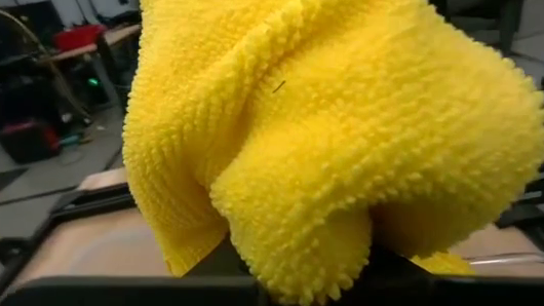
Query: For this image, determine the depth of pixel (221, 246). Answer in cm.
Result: Depth: 6.9 centimeters.
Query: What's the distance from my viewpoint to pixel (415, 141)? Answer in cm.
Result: Maybe 5.6 centimeters.
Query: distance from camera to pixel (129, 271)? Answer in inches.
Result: Estimated at 18.8 inches.
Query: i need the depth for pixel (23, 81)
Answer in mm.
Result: 3557 millimeters or so.
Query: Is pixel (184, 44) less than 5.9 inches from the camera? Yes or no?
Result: yes
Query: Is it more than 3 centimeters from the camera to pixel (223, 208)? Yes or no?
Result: yes
